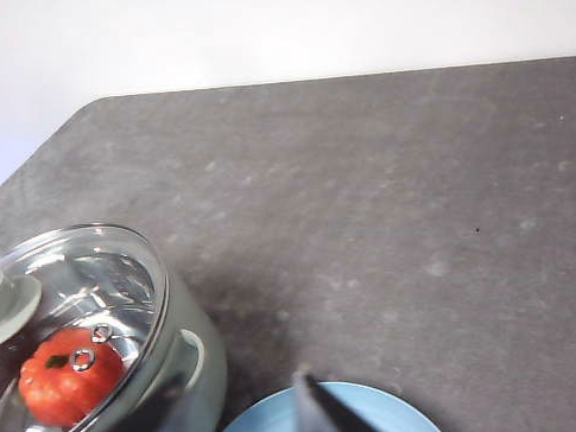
Q: Suppose a camera move to centre the orange pumpkin at (68,374) is too small. Which side of centre will the orange pumpkin at (68,374) still be on, right or left?
A: left
Q: Should someone behind the camera, looking the same way, grab the orange pumpkin at (68,374) with their left or right hand if they want to reach across their body?
A: right
